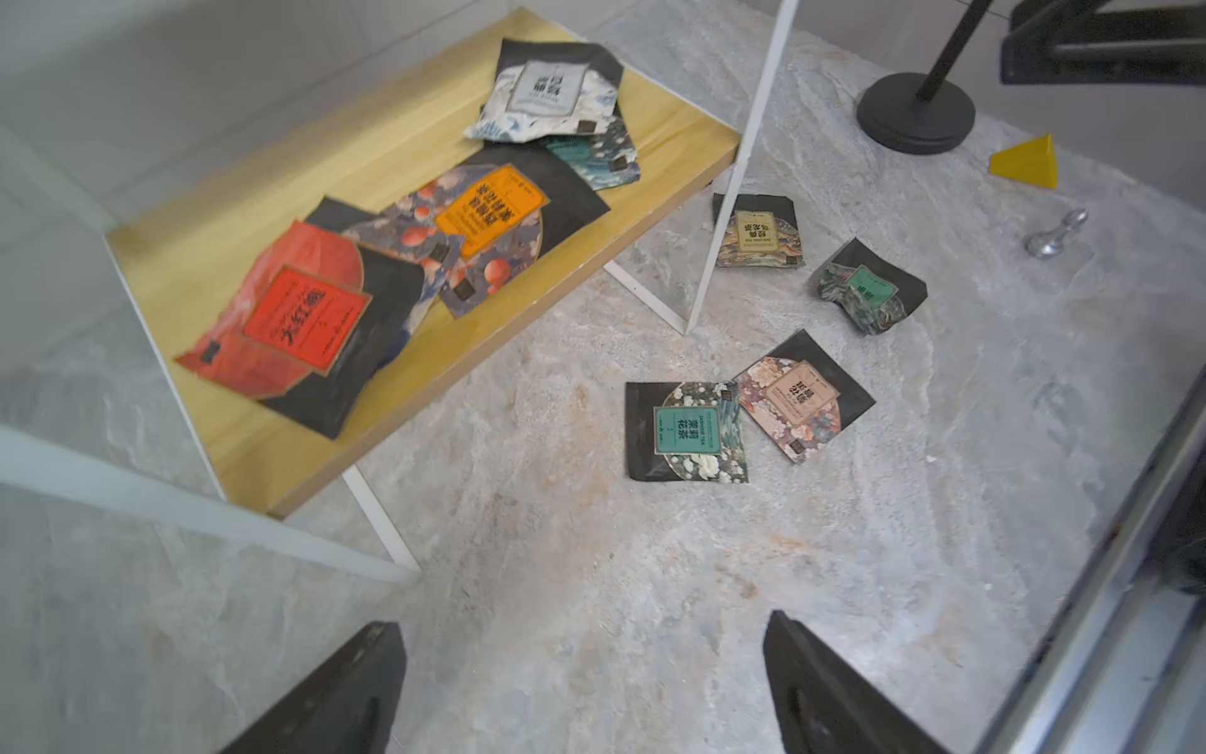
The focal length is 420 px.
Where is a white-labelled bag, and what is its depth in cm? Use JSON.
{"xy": [548, 88], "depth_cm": 22.5}
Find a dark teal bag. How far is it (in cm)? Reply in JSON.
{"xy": [600, 153], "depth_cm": 21.2}
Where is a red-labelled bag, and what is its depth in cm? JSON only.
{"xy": [304, 320], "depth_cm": 17.5}
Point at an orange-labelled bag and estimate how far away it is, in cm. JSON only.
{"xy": [488, 208], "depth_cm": 19.9}
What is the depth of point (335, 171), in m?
0.223
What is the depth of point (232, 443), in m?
0.164
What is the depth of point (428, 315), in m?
0.182
